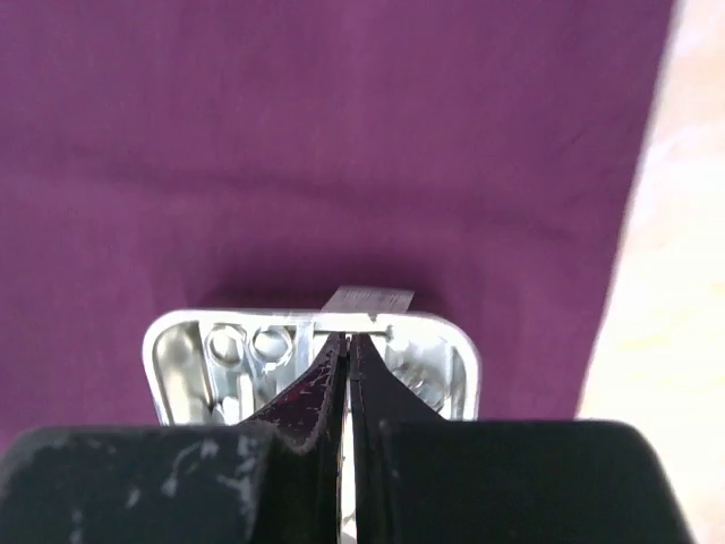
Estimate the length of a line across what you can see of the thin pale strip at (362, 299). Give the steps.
True size ≈ 4.0 cm
Edge pixels: (329, 298), (411, 302)
Apparent size = √((411 − 329)² + (302 − 298)²) = 82 px
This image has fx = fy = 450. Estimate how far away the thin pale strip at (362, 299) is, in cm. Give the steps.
Depth = focal length × true size ÷ apparent size = 450 × 4.0 ÷ 82 = 22.0 cm
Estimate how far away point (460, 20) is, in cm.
18.5
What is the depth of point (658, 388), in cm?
24.6
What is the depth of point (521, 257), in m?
0.221
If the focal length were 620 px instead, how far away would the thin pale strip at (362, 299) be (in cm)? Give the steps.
Depth = focal length × true size ÷ apparent size = 620 × 4.0 ÷ 82 = 30.2 cm
